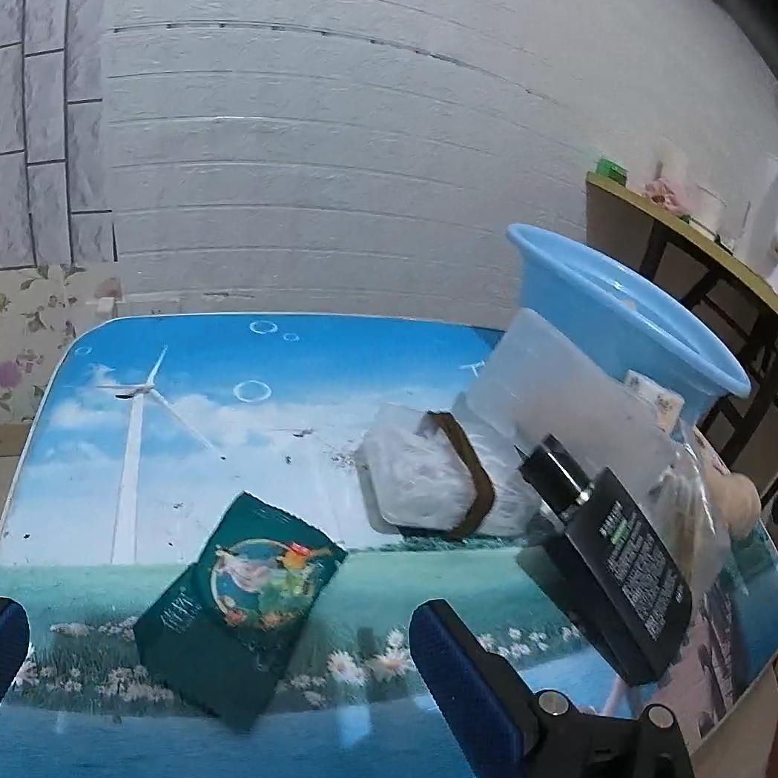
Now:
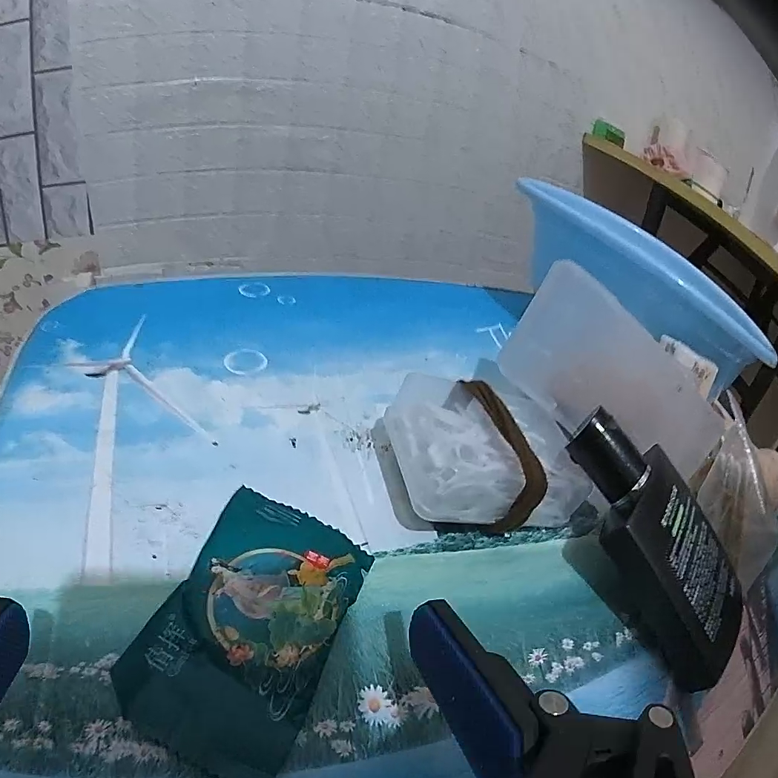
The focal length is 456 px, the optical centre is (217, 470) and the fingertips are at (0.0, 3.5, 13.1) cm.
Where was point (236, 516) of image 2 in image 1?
[237, 515]
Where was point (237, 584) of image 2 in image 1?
[235, 565]
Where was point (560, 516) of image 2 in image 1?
[515, 528]
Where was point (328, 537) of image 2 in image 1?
[311, 534]
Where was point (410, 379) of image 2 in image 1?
[384, 409]
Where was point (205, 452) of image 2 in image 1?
[214, 464]
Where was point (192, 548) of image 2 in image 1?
[201, 538]
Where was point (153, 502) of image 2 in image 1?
[171, 501]
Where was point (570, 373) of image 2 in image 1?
[529, 406]
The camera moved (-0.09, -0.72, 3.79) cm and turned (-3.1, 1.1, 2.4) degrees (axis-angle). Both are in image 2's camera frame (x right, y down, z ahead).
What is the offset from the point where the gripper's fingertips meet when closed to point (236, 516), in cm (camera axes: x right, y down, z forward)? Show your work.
In image 1: (237, 515)
Lens distortion: small
Corrected for the turn = (237, 515) rotated by (3.1, -1.1, -2.4) degrees = (230, 489)
Disparity in y = 489 - 516 = -27 px
Pixels from centre = 489 - 470 = 19 px
Depth = (focal length × move down - pixels from centre × move ahead) / disparity = (456 × (-0.72) - 19 × 3.79) / (-27) = (-328.32 - 72.01) / (-27) = -400.33 / (-27) = 14.8 cm
Right of the camera = (x - centre x) × depth / focal length = (236 - 217) × 14.8 / 456 = 0.6 cm
Down from the camera = (y - centre y) × depth / focal length = (516 - 470) × 14.8 / 456 = 1.5 cm
From the fingertips = (right, down, depth) - fingertips = (0.6, 1.5, 14.8) - (0.0, 3.5, 13.1) = (0.6, -2.0, 1.7) cm
Between the fingers? no
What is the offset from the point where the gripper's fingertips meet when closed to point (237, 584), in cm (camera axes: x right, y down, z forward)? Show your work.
In image 1: (235, 565)
Lens distortion: small
Corrected for the turn = (235, 565) rotated by (3.1, -1.1, -2.4) degrees = (230, 539)
Disparity in y = 539 - 584 = -45 px
Pixels from centre = 539 - 470 = 69 px
Depth = (focal length × move down - pixels from centre × move ahead) / disparity = (456 × (-0.72) - 69 × 3.79) / (-45) = (-328.32 - 261.51) / (-45) = -589.83 / (-45) = 13.1 cm
Right of the camera = (x - centre x) × depth / focal length = (237 - 217) × 13.1 / 456 = 0.6 cm
Down from the camera = (y - centre y) × depth / focal length = (584 - 470) × 13.1 / 456 = 3.3 cm
From the fingertips = (right, down, depth) - fingertips = (0.6, 3.3, 13.1) - (0.0, 3.5, 13.1) = (0.6, -0.2, 0.0) cm
Between the fingers? yes
